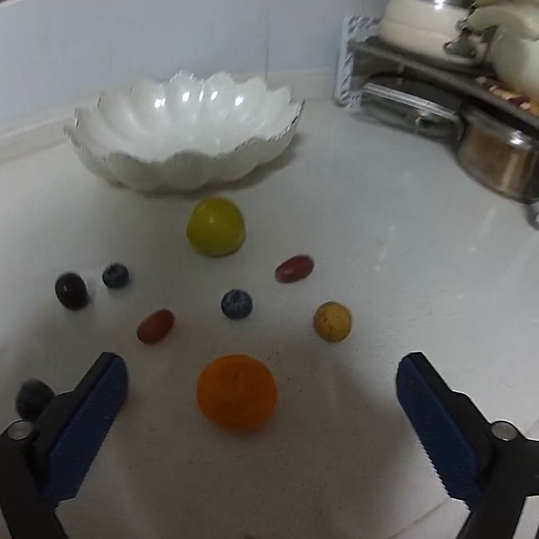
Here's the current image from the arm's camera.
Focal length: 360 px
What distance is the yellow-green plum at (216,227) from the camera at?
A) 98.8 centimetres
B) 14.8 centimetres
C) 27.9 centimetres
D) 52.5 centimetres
C) 27.9 centimetres
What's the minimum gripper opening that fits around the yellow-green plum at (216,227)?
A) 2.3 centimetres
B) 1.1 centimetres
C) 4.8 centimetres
C) 4.8 centimetres
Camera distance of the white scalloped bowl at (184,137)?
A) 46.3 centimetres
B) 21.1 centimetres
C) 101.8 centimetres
A) 46.3 centimetres
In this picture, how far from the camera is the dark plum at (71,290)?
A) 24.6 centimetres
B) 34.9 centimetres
A) 24.6 centimetres
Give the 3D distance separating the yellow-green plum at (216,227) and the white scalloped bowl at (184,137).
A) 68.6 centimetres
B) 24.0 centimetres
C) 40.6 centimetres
B) 24.0 centimetres
